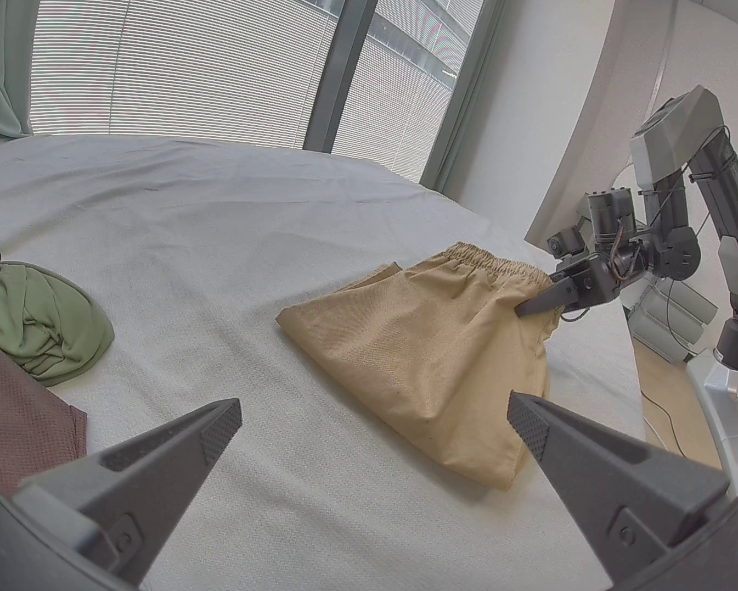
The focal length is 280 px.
distance pixel [147, 34] to pixel [214, 107] (centimetres) = 41.3
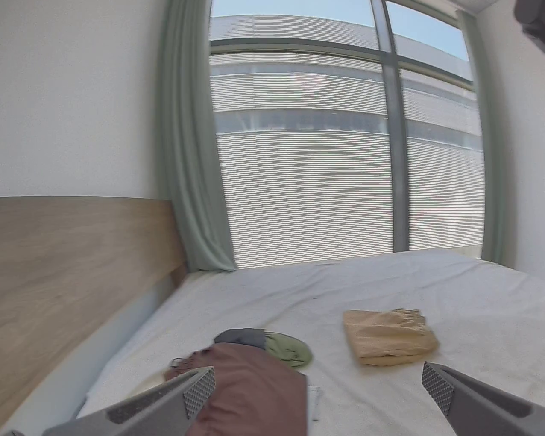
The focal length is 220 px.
distance pixel [262, 109] to pixel [170, 329] (centimetres) = 145.4
